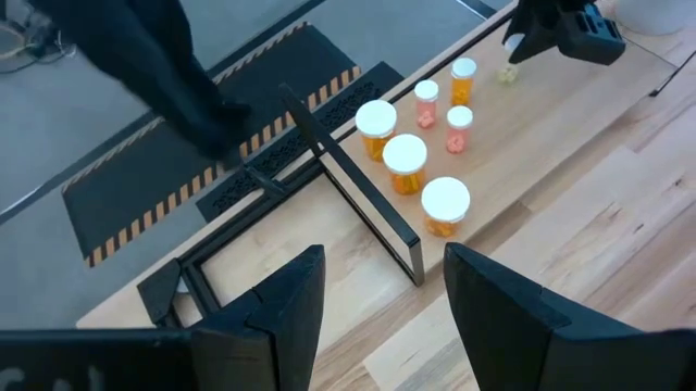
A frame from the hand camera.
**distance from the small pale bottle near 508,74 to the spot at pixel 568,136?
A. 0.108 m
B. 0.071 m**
A

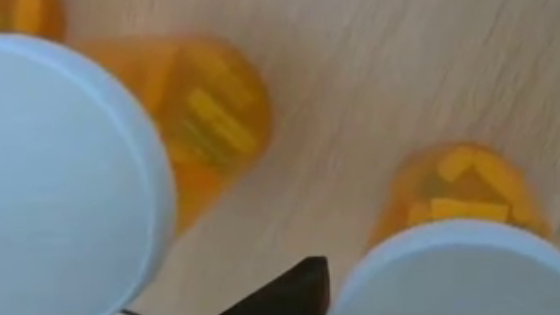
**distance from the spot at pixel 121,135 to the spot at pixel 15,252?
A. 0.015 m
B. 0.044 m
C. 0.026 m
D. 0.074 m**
C

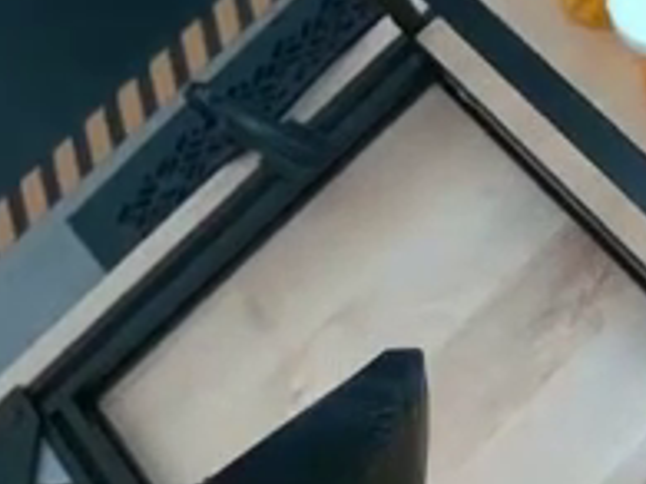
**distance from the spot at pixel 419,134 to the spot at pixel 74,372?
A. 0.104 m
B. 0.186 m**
B

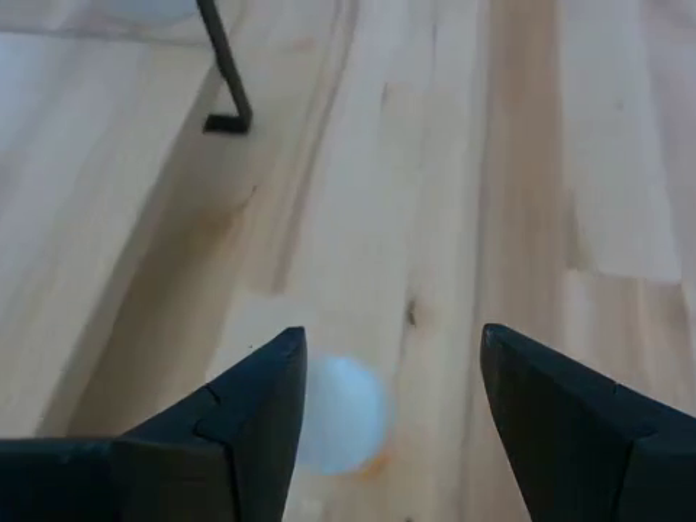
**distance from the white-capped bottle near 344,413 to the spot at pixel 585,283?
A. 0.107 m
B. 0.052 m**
A

